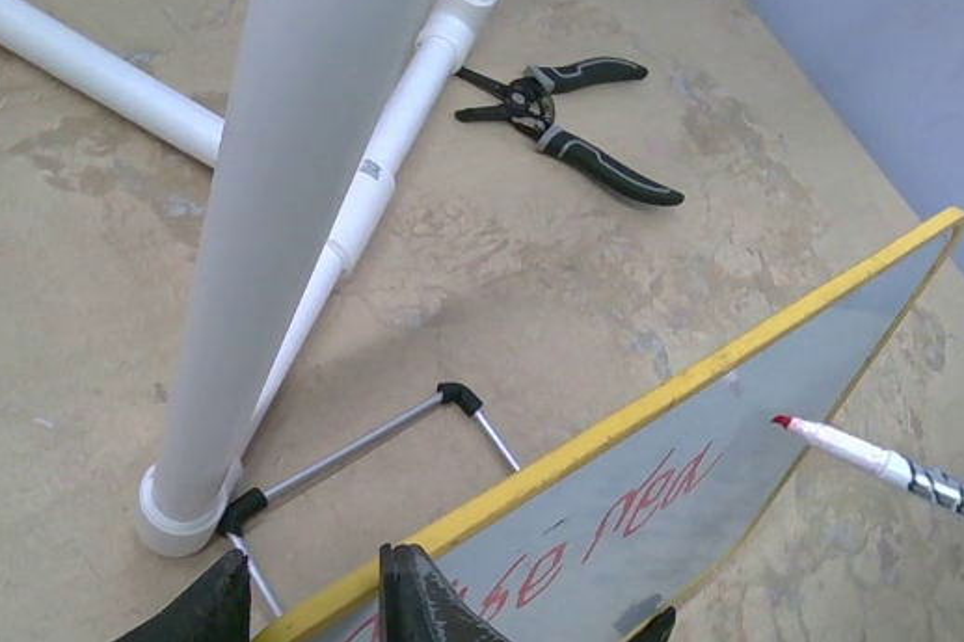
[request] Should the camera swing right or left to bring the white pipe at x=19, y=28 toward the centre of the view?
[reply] left
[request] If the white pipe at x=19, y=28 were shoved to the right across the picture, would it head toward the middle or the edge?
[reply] the middle
